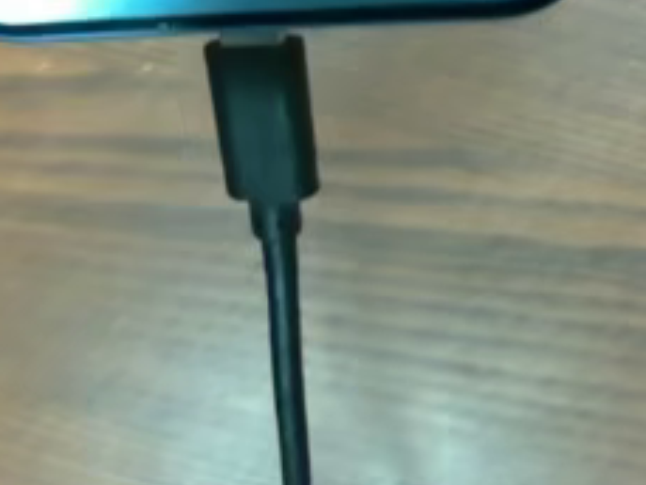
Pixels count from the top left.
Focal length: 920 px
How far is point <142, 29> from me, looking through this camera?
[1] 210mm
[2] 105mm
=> 2
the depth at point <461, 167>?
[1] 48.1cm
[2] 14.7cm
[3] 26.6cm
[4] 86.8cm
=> 3
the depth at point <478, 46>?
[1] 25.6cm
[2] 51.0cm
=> 1
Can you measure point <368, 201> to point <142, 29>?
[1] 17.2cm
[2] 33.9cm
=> 1
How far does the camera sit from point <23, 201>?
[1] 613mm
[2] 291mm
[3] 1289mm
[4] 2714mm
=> 2
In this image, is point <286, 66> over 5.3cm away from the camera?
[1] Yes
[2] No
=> 1
